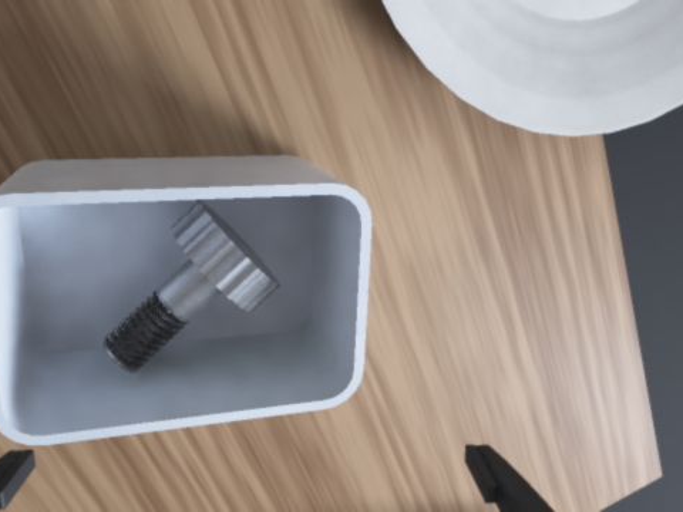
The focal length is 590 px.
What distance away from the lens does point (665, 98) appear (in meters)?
0.29

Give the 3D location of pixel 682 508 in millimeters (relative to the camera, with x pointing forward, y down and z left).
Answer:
(431, 177, -238)

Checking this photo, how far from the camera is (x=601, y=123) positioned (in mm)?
287

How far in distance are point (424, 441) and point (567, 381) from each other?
3.66 inches

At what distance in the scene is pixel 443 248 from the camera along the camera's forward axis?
303 mm

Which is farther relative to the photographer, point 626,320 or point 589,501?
point 589,501

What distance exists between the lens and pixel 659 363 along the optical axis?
14.94 inches

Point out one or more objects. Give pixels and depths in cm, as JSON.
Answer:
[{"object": "bin", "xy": [121, 256], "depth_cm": 25.0}, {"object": "bolt", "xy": [192, 286], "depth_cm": 23.0}]

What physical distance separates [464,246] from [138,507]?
0.697 feet

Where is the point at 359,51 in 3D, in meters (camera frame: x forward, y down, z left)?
(0.259, -0.089, -0.007)

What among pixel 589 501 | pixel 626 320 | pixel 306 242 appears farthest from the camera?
pixel 589 501

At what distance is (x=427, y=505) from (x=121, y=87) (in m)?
0.28

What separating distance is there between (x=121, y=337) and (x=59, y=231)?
2.07 inches

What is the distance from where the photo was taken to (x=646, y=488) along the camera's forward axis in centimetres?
41.3

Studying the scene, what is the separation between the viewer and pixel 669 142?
0.33m

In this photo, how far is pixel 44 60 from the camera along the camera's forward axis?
22.1 centimetres

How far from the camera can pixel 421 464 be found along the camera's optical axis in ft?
1.12
